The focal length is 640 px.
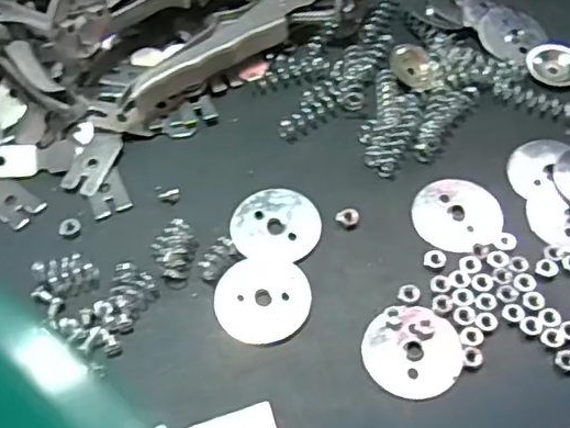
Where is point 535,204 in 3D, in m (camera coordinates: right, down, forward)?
(0.137, -0.005, 0.354)

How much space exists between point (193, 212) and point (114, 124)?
0.076m

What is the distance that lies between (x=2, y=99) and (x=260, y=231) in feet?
0.606

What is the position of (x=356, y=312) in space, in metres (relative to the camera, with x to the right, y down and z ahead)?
(0.036, 0.050, 0.323)

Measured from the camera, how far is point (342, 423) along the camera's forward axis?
0.971 feet

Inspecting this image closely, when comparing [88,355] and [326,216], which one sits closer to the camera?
[88,355]

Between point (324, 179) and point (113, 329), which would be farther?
point (324, 179)

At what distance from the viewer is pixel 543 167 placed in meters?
0.362

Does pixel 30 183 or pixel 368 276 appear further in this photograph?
pixel 30 183

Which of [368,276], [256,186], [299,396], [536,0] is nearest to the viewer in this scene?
[299,396]

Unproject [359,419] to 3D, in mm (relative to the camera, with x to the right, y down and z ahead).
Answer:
(35, 96, 297)

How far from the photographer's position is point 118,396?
0.306 m

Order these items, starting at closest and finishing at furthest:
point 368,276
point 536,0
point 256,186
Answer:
point 368,276 → point 256,186 → point 536,0

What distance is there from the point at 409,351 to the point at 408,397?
22 millimetres

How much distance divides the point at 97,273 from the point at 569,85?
29.9 centimetres

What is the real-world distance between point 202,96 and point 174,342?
15.9 cm

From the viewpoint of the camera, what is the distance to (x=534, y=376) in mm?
305

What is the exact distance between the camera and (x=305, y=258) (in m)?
0.339

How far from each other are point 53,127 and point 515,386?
0.292m

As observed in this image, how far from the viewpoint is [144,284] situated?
33.0 cm

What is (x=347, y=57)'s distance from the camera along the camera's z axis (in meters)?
0.405

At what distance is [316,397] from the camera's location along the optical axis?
0.301 meters

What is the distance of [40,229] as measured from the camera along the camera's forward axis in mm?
353
